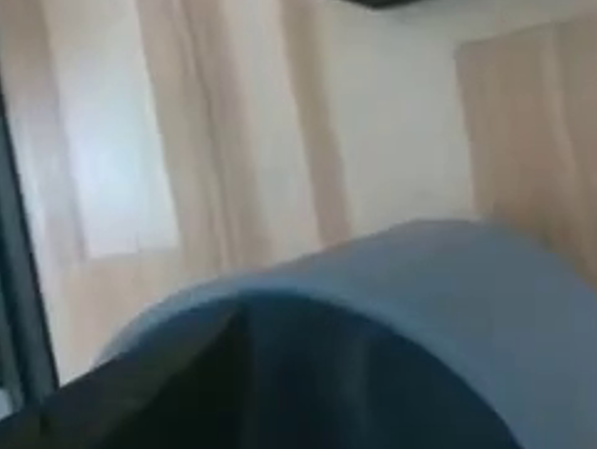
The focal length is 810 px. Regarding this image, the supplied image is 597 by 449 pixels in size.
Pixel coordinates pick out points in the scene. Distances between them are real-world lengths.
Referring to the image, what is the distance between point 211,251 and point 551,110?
100 millimetres

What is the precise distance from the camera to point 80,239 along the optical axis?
9.77 inches

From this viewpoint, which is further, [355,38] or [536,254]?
[355,38]

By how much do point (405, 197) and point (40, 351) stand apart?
0.13 m

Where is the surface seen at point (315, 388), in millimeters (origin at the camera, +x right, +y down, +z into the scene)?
(5, 38, 193)

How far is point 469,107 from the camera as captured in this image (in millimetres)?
185

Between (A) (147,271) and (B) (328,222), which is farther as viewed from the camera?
(A) (147,271)

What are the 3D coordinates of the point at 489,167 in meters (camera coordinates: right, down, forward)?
(0.045, -0.013, 0.185)

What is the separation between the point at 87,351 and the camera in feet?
0.83

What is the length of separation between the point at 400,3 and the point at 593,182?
61mm

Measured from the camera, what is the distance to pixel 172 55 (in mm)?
224

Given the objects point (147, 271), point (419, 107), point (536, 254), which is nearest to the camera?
point (536, 254)

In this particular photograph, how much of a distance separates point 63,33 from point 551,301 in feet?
0.54

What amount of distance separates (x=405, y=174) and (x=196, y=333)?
108mm

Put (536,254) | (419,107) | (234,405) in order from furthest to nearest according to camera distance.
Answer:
(419,107) > (536,254) > (234,405)

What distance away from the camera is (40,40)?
0.25 metres

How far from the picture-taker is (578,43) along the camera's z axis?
0.561ft

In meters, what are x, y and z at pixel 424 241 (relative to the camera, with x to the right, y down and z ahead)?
(0.025, 0.003, 0.156)

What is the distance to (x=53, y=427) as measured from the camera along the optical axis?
0.245ft

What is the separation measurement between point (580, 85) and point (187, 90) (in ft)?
0.35

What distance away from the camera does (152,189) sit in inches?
9.17

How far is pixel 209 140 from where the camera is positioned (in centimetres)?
22.2
